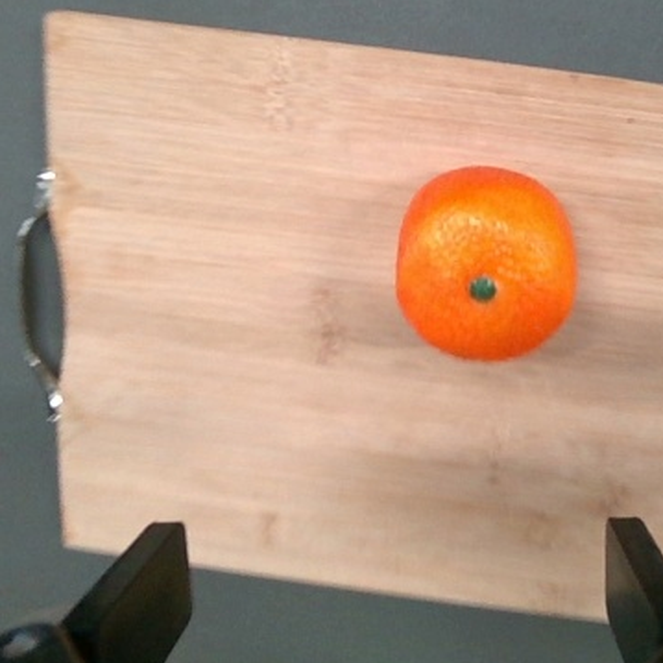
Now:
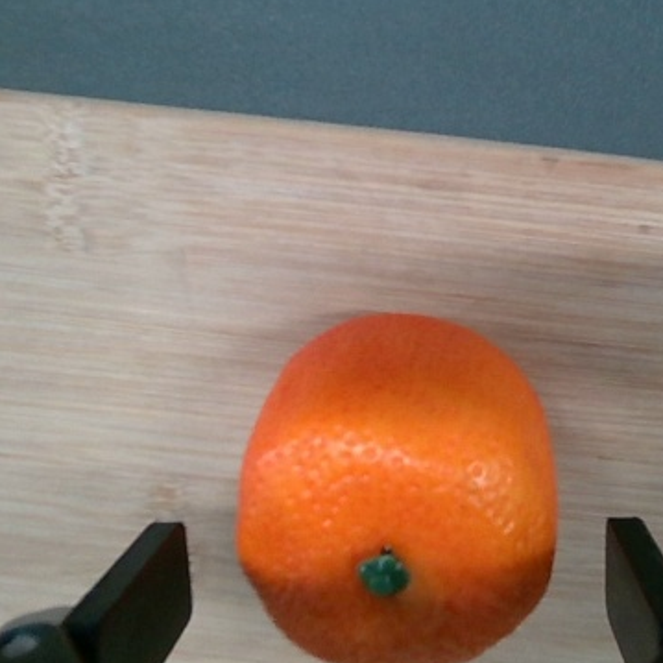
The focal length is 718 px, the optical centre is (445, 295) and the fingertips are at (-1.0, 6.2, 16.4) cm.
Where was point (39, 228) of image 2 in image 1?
[260, 115]
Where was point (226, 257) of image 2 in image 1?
[374, 135]
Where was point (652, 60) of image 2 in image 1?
[638, 19]
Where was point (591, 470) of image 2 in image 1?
[596, 278]
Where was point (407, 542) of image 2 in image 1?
[497, 271]
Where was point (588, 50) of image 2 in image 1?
[599, 13]
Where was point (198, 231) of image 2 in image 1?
[358, 119]
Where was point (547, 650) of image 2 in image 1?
[566, 406]
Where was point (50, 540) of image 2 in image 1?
[246, 325]
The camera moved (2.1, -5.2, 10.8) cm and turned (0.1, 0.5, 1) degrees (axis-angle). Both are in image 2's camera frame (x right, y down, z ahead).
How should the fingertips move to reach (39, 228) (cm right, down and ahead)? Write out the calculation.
Same point in image 1: (260, 115)
Lens distortion: small
With the camera's turn undone = (260, 115) rotated by (-0.1, -0.5, -1) degrees = (250, 119)
Disparity in x = 250 - 39 = 211 px
Pixels from centre = 250 - 445 = -195 px
Depth = (focal length * move right - pixels from centre * move ahead) / disparity = (718 * 2.1 - (-195) * 10.8) / 211 = (1507.8 - (-2106)) / 211 = 3613.8 / 211 = 17.1 cm
Right of the camera = (x - centre x) * depth / focal length = (39 - 445) * 17.1 / 718 = -9.7 cm
Down from the camera = (y - centre y) * depth / focal length = (228 - 295) * 17.1 / 718 = -1.6 cm
Offset = (right, down, depth) - fingertips = (-9.7, -1.6, 17.1) - (-1.0, 6.2, 16.4) = (-8.7, -7.8, 0.7) cm
Would closing now pinch that exact spot? no
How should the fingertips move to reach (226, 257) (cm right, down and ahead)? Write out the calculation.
Same point in image 1: (374, 135)
Lens distortion: small
With the camera's turn undone = (374, 135) rotated by (-0.1, -0.5, -1) degrees = (365, 137)
Disparity in x = 365 - 226 = 139 px
Pixels from centre = 365 - 445 = -80 px
Depth = (focal length * move right - pixels from centre * move ahead) / disparity = (718 * 2.1 - (-80) * 10.8) / 139 = (1507.8 - (-864)) / 139 = 2371.8 / 139 = 17.1 cm
Right of the camera = (x - centre x) * depth / focal length = (226 - 445) * 17.1 / 718 = -5.2 cm
Down from the camera = (y - centre y) * depth / focal length = (257 - 295) * 17.1 / 718 = -0.9 cm
Offset = (right, down, depth) - fingertips = (-5.2, -0.9, 17.1) - (-1.0, 6.2, 16.4) = (-4.2, -7.1, 0.7) cm
Would closing now pinch that exact spot? no
